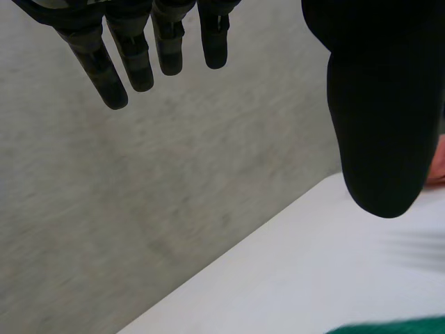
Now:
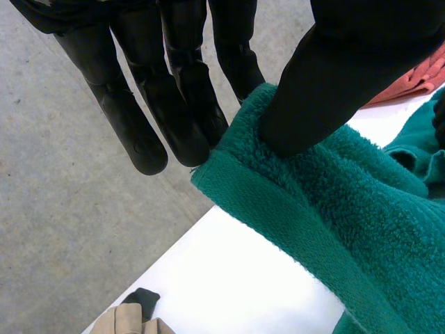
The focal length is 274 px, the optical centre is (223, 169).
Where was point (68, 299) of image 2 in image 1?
out of view
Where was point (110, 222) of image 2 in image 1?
[57, 278]
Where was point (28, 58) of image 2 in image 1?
[17, 67]
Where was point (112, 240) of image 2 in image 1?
[53, 304]
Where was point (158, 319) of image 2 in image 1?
out of view
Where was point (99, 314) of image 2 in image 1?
out of view
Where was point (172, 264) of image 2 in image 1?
out of view
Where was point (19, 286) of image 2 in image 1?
out of view
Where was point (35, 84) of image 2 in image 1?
[16, 96]
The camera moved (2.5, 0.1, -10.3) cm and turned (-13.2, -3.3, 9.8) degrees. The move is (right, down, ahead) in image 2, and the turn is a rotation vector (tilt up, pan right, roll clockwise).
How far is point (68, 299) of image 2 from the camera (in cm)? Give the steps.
Same point in image 1: out of view, so can't triangulate
Estimated depth ~ 62.6 cm
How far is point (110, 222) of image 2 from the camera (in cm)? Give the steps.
Same point in image 1: (57, 278)
Lens distortion: small
Corrected for the turn = (57, 278) rotated by (13.2, 3.3, -9.8) degrees = (102, 230)
Disparity in x = 102 - 110 = -8 px, too small to triangulate
Estimated depth ~ 66.8 cm
